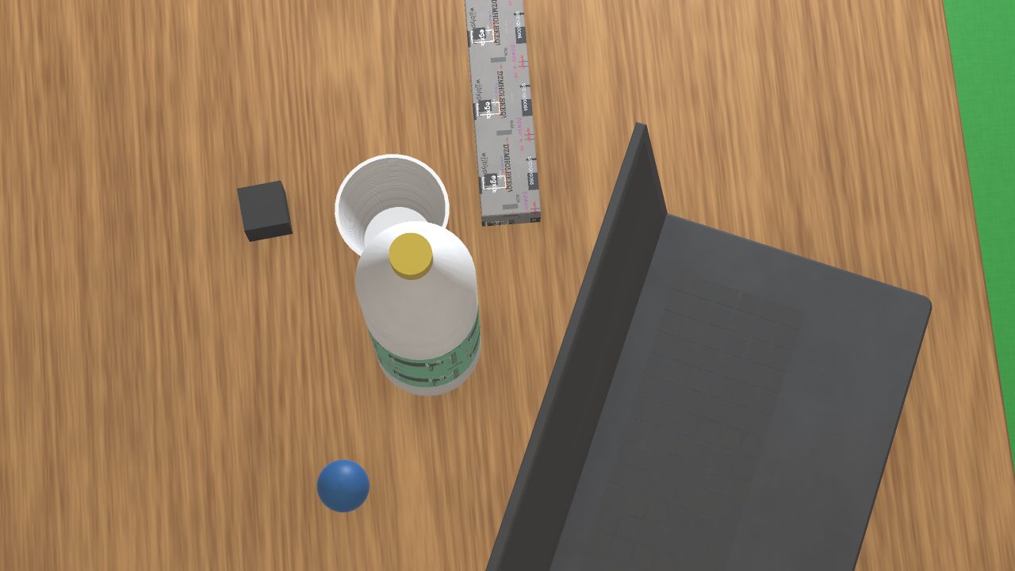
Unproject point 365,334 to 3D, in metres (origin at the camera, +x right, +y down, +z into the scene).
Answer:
(-0.118, 0.041, 1.759)

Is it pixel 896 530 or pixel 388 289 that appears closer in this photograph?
pixel 388 289

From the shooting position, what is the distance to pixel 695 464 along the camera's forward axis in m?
1.722

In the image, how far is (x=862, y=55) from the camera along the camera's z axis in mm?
1814

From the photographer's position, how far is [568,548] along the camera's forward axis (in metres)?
1.706

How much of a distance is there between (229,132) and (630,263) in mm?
379

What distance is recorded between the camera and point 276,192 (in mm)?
1749

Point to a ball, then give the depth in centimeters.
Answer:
(342, 485), 168.8 centimeters

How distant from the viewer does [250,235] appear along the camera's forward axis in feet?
5.774

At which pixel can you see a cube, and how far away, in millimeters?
(265, 211), 1745 millimeters

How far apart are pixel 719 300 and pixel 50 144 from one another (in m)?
0.583

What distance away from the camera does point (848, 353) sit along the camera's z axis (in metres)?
1.742

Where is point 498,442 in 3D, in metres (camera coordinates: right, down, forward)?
(-0.008, 0.130, 1.738)

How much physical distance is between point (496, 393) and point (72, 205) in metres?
0.394

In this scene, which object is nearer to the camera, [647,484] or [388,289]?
[388,289]

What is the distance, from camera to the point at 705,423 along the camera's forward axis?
1728 mm

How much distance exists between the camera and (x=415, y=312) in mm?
1498

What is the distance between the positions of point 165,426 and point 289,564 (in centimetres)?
15.5

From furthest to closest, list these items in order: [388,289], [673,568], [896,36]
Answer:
[896,36] > [673,568] > [388,289]
